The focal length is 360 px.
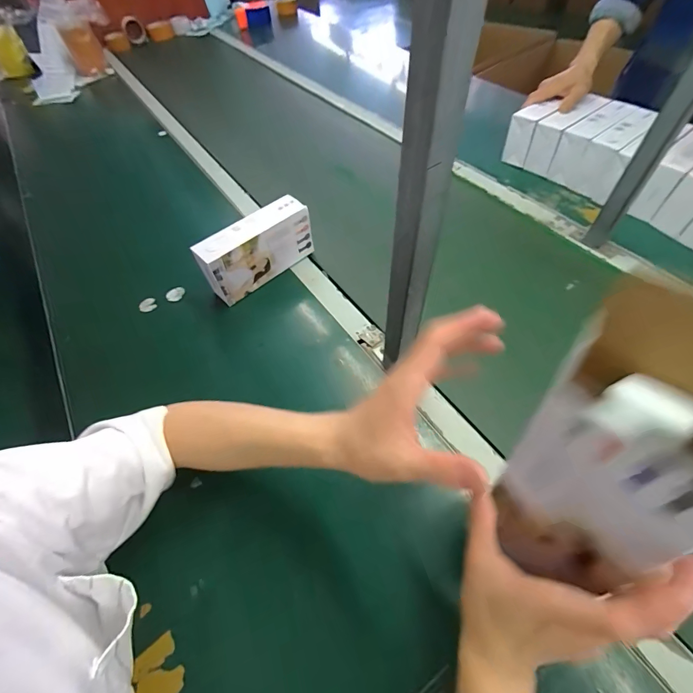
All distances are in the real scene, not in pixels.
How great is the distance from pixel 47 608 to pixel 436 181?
0.41 m

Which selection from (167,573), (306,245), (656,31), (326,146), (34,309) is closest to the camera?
(167,573)

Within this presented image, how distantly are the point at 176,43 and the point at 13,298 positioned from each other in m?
1.38

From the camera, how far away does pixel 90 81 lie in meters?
1.25

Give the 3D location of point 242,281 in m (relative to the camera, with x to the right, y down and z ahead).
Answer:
(-0.173, -0.109, 0.595)

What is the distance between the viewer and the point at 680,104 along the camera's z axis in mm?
451

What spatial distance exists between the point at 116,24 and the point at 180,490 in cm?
190.0

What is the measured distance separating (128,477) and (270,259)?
39.7 cm

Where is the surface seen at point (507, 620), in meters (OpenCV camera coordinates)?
(0.113, 0.191, 0.253)

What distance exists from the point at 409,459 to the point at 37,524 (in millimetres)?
270

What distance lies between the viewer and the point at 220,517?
1.506ft

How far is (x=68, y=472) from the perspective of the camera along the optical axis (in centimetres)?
28.4

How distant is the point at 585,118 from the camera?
0.72 meters

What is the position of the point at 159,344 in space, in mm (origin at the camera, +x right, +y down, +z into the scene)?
(-329, -4, 630)

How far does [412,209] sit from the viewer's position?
302mm

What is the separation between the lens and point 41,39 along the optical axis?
49.72 inches

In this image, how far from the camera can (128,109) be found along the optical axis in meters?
1.13

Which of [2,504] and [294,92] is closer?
[2,504]

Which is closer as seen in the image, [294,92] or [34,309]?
[294,92]

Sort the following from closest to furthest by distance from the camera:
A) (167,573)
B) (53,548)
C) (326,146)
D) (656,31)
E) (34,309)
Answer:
(53,548) → (167,573) → (656,31) → (326,146) → (34,309)

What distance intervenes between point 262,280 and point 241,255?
0.07 m

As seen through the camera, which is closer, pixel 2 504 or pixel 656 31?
pixel 2 504

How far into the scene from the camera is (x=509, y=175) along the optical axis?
0.79m
